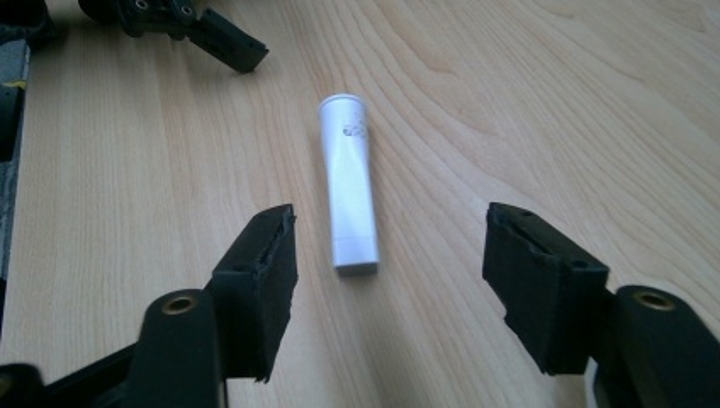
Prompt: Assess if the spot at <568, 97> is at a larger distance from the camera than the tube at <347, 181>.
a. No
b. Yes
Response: b. Yes

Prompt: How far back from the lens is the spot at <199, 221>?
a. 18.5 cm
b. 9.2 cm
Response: a. 18.5 cm

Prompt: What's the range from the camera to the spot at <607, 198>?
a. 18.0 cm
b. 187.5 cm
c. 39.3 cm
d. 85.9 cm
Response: a. 18.0 cm

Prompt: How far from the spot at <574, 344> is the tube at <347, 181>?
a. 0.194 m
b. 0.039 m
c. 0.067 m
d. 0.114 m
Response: d. 0.114 m

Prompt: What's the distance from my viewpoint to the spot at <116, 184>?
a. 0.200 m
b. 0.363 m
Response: a. 0.200 m

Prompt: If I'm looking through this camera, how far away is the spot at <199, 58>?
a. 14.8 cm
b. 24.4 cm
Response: b. 24.4 cm

